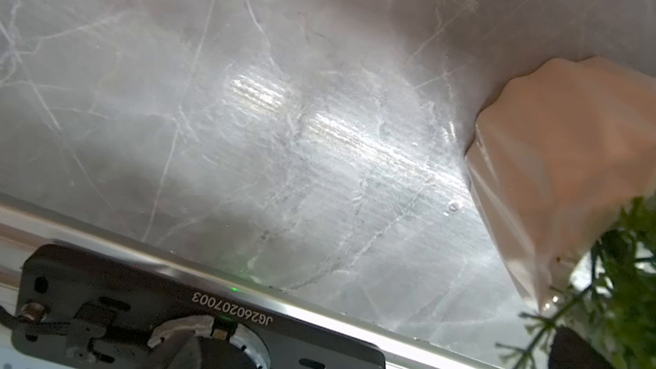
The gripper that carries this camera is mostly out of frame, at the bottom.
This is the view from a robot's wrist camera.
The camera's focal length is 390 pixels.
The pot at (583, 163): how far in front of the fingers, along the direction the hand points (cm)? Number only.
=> 3.7
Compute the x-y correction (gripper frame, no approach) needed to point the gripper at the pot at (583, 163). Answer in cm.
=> 6.2 to the right / 2.7 up
